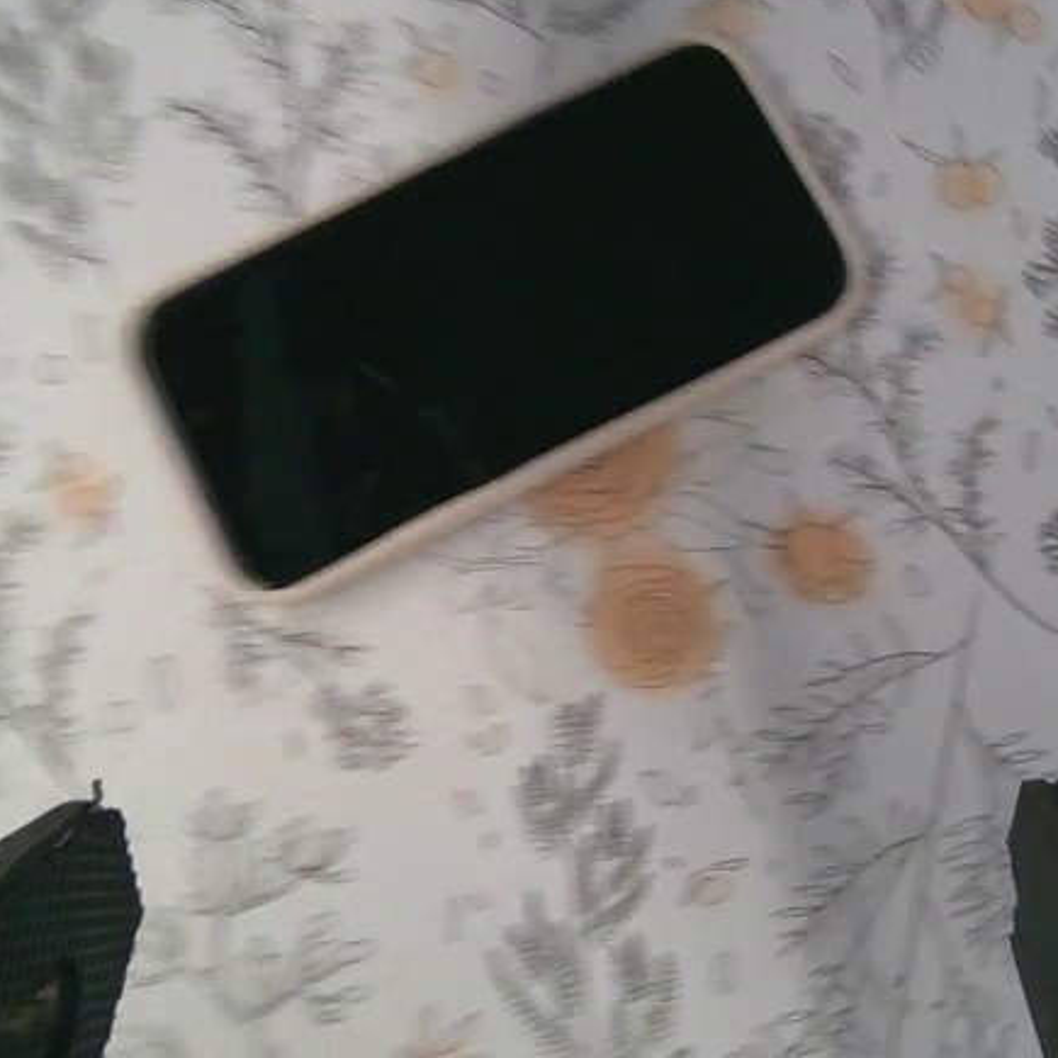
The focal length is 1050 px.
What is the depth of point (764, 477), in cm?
22.9
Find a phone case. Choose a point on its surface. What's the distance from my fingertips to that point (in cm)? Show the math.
Where the fingertips would meet: pixel (580, 855), depth: about 9.5 cm
Phone case: pixel (499, 492), depth: about 21.8 cm
Forward = object depth - fingertip depth = 21.8 - 9.5 = 12.3 cm
Right of the fingertips: about -1.4 cm
Down from the fingertips: about -3.2 cm
Distance = sqrt(forward^2 + right^2 + down^2) = sqrt(12.3^2 + (-1.4)^2 + (-3.2)^2) = 12.8 cm
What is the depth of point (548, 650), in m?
0.22
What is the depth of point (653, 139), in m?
0.23
